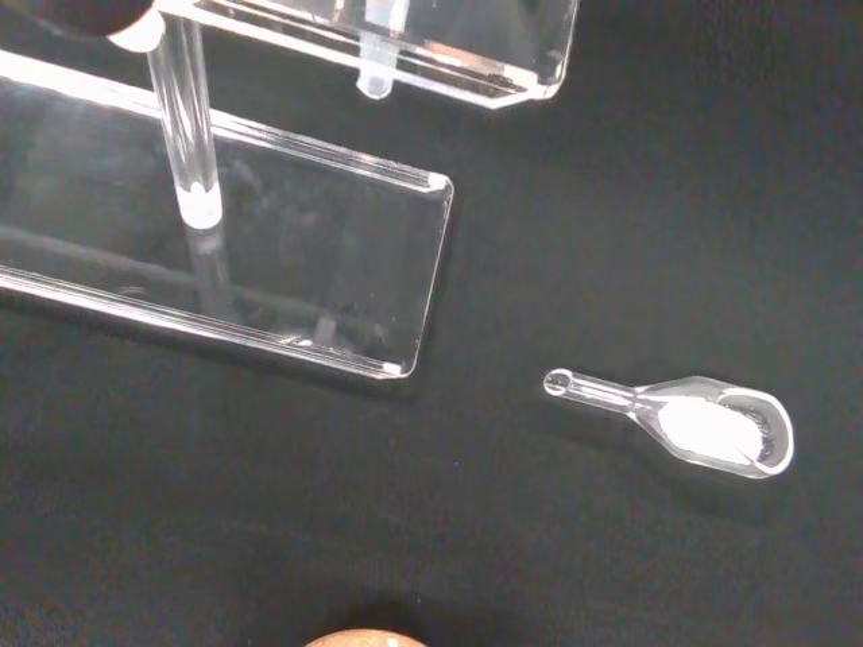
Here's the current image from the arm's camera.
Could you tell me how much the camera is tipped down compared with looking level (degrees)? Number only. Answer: 67
